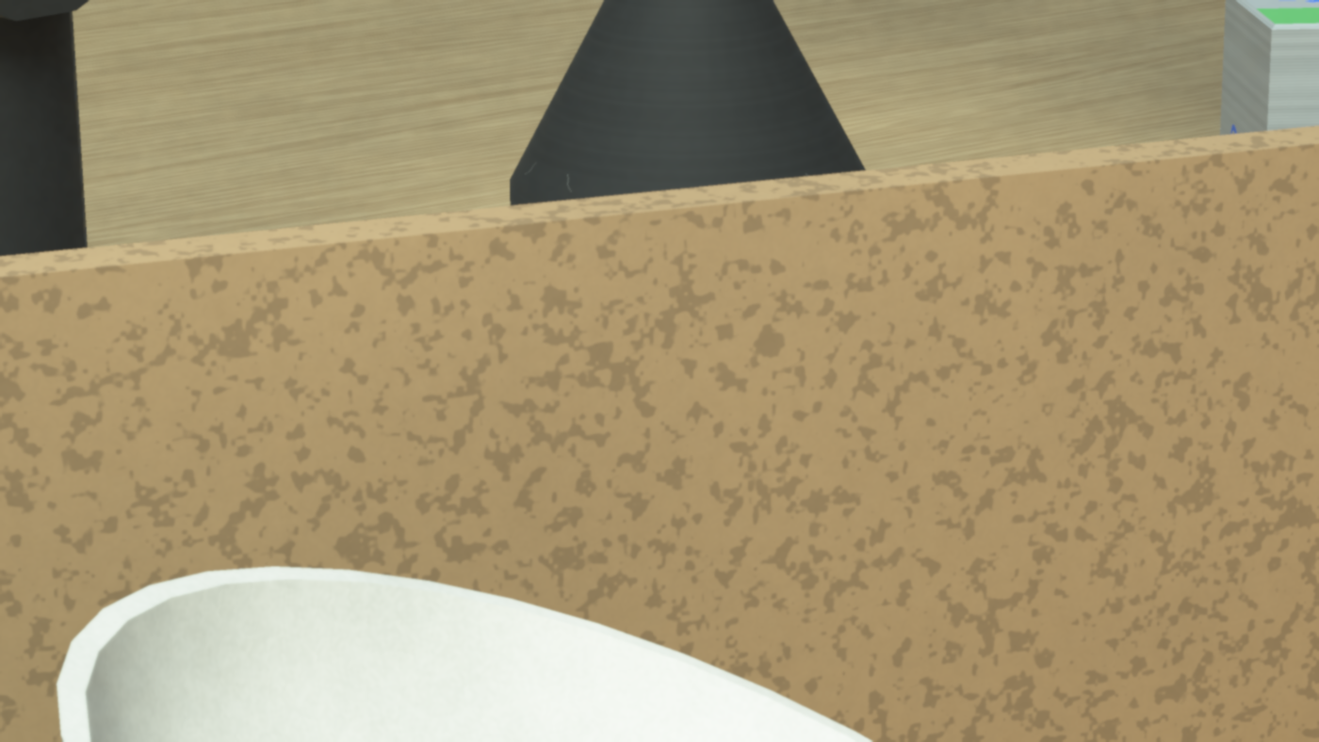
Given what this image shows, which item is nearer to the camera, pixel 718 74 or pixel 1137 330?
pixel 1137 330

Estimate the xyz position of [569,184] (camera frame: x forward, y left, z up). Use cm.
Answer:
(58.3, 1.6, 3.4)

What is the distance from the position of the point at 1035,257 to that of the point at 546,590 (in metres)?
0.087

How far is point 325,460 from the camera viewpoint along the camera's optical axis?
44.0 centimetres

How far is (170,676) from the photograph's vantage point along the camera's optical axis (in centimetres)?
36.4

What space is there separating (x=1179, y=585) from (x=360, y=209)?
689 millimetres

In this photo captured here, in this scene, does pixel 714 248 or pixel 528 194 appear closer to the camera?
pixel 714 248

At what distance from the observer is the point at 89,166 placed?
1.221 meters

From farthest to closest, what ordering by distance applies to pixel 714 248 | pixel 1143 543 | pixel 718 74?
pixel 718 74 > pixel 1143 543 > pixel 714 248

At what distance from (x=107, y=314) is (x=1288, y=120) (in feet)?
0.792

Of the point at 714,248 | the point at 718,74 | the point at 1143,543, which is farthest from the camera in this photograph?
the point at 718,74

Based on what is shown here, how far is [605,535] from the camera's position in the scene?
458mm

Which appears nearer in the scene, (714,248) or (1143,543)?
(714,248)

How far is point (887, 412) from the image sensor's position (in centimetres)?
46.9

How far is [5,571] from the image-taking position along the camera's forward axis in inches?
16.84

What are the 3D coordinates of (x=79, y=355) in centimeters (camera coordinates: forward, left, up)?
(42.3, 7.6, 0.2)

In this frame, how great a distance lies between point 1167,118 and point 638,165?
28.99 inches

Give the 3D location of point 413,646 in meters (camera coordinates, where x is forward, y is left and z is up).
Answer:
(0.397, 0.030, -0.034)

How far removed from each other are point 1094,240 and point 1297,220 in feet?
0.113

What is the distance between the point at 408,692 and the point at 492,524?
59mm

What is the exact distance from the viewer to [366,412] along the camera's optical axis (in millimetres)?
440

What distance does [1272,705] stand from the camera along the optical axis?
0.508 metres

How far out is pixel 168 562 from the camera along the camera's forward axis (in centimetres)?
43.6
